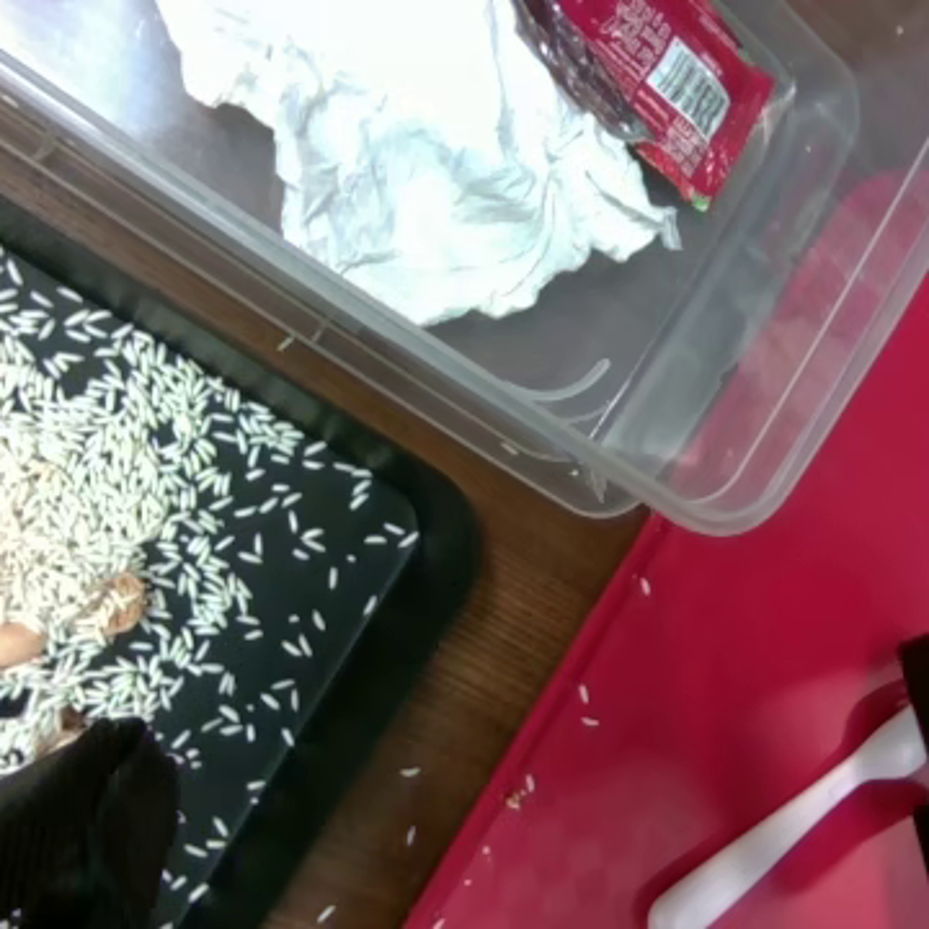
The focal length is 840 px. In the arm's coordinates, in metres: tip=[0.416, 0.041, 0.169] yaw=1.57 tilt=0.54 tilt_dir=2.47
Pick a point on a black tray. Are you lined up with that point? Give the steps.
Black tray: pixel (403, 584)
Where the gripper would land: (372, 550)
Gap right in the picture: about 0.010 m
Gap up in the picture: about -0.011 m
Picture right, in the arm's axes = (cos(yaw), sin(yaw)) = (cos(1.57), sin(1.57)) = (0.001, 1.000)
Picture up, in the arm's axes = (-sin(yaw), cos(yaw)) = (-1.000, 0.001)
Move = gap right * picture right + gap up * picture up = 0.010 * (0.001, 1.000) + (-0.011) * (-1.000, 0.001) = (0.011, 0.010) m
Target = tip + move = (0.416, 0.041) + (0.011, 0.010) = (0.427, 0.051) m
Length of the move = sqrt(0.011^2 + 0.010^2) = 0.015 m
Lined up (within 0.02 m)? 0.015 < 0.02, so yes
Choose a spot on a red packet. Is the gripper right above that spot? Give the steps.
Red packet: pixel (690, 81)
Where the gripper would land: (372, 550)
Gap right in the picture: about 0.097 m
Gap up in the picture: about 0.151 m
Picture right, in the arm's axes = (cos(yaw), sin(yaw)) = (cos(1.57), sin(1.57)) = (0.001, 1.000)
Picture up, in the arm's axes = (-sin(yaw), cos(yaw)) = (-1.000, 0.001)
Move = gap right * picture right + gap up * picture up = 0.097 * (0.001, 1.000) + 0.151 * (-1.000, 0.001) = (-0.151, 0.097) m
Target = tip + move = (0.416, 0.041) + (-0.151, 0.097) = (0.265, 0.138) m
Length of the move = sqrt((-0.151)^2 + 0.097^2) = 0.179 m
Lined up (within 0.02 m)? 0.179 >= 0.02, so no
